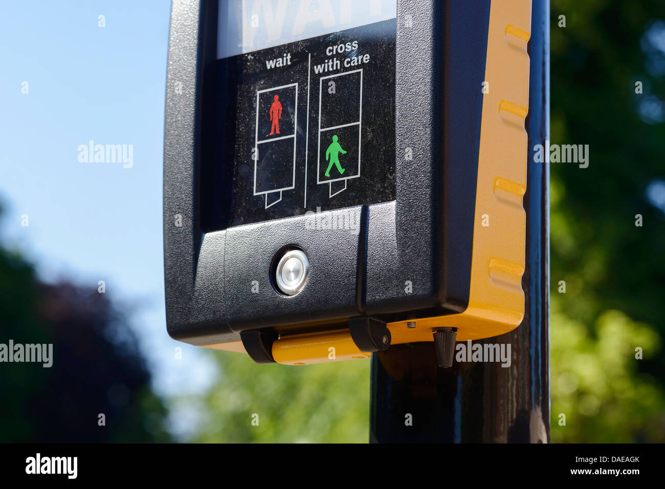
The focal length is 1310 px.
**Question:** Checking: how far is the spot at (333, 235) from my camera right now?
Options: 70.1 centimeters | 39.2 centimeters | 125.5 centimeters | 224.7 centimeters
**Answer:** 70.1 centimeters

**Question:** hey which is further back, the spot at (226, 14) or the spot at (442, 49)
Options: the spot at (226, 14) | the spot at (442, 49)
**Answer:** the spot at (226, 14)

**Question:** distance from camera to the silver metal button located at (292, 272)?
Options: 250.6 centimeters | 71.0 centimeters | 133.4 centimeters
**Answer:** 71.0 centimeters

